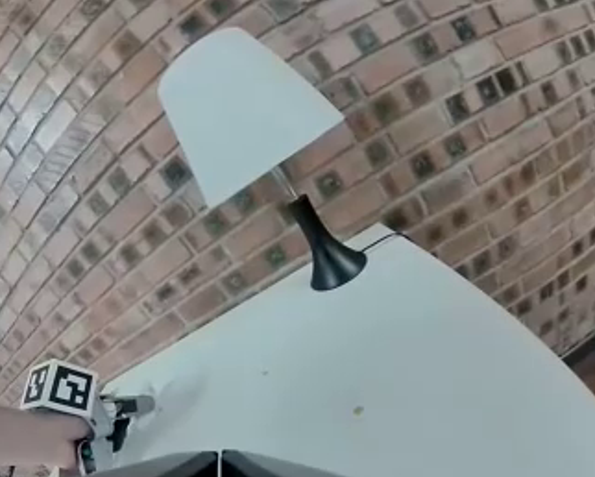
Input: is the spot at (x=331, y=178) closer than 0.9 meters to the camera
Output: yes
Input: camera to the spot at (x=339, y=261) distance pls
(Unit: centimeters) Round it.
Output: Somewhere near 43 centimeters.
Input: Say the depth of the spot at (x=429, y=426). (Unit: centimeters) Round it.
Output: 17 centimeters from the camera.
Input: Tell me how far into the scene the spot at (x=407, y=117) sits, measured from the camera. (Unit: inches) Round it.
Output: 20 inches from the camera.
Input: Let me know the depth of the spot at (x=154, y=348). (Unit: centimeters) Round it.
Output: The camera is 58 centimeters from the spot at (x=154, y=348).
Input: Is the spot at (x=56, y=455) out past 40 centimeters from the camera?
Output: no
